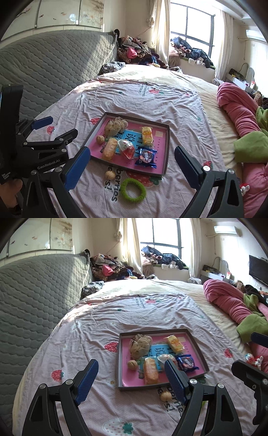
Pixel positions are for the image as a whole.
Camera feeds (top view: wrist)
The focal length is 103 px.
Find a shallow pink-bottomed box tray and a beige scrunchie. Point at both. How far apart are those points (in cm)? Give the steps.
Shallow pink-bottomed box tray: at (164, 142), depth ~ 39.3 cm
Beige scrunchie: at (115, 126), depth ~ 40.8 cm
Difference in the image plane ~ 20.7 cm
Depth difference = 40.8 - 39.3 = 1.5 cm
Straight-line distance = sqrt(difference in the image plane**2 + depth difference**2) = sqrt(20.7**2 + 1.5**2) = 20.8 cm
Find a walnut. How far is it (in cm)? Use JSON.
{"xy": [99, 139], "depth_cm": 36.9}
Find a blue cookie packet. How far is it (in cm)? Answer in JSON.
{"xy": [146, 157], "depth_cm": 32.0}
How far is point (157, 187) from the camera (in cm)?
26.0
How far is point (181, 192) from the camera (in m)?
0.232
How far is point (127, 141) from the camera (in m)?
0.336
